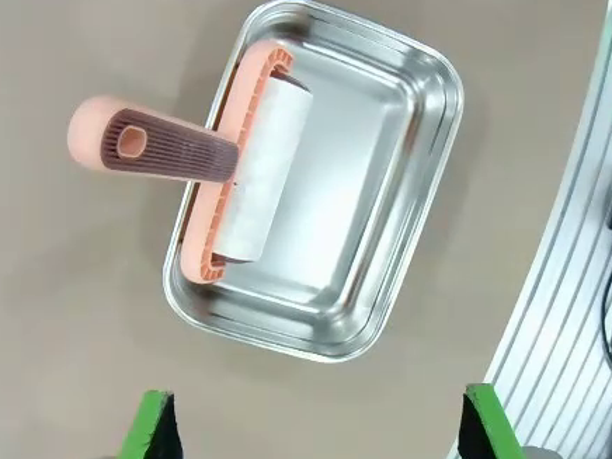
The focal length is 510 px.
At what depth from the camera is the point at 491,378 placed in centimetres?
53.1

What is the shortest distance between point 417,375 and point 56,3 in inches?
14.03

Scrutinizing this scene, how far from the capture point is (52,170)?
0.295 meters

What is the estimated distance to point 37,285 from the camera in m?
0.305

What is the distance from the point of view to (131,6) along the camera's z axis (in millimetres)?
286

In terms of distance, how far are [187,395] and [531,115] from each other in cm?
31.2

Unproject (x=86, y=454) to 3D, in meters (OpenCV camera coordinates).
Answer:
(-0.164, 0.165, 0.329)

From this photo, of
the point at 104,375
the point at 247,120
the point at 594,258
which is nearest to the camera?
the point at 247,120

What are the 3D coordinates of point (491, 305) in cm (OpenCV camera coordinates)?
(13.7, 5.5, 35.4)

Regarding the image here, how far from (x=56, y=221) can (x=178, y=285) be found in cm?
10.1

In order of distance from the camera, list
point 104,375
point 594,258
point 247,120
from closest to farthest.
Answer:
point 247,120
point 104,375
point 594,258

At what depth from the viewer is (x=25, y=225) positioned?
29.8 centimetres

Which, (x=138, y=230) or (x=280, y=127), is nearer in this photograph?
(x=280, y=127)

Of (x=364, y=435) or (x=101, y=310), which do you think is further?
(x=364, y=435)

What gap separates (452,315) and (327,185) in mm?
130

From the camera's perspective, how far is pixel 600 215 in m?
0.522

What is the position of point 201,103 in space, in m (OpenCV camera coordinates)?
(-0.064, -0.078, 0.303)

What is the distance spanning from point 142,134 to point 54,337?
21.7 cm

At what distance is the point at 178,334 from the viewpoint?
0.325m

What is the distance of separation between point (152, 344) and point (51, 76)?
7.37 inches

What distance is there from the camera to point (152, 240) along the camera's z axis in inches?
12.29

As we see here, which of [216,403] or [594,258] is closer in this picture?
[216,403]

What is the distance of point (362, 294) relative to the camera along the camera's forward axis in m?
0.319
